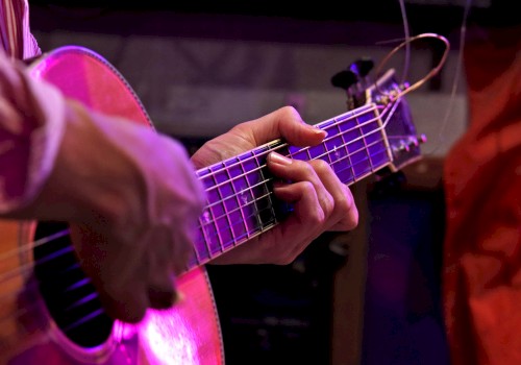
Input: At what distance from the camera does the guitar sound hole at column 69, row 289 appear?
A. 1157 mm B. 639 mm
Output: B
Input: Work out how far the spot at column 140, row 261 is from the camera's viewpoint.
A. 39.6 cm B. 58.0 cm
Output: B
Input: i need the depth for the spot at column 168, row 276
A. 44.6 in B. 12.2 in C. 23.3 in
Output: C
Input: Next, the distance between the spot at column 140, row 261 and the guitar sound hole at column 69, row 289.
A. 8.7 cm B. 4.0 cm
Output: A
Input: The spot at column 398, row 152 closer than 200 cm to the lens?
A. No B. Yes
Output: B
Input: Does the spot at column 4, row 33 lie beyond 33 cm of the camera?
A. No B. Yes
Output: B
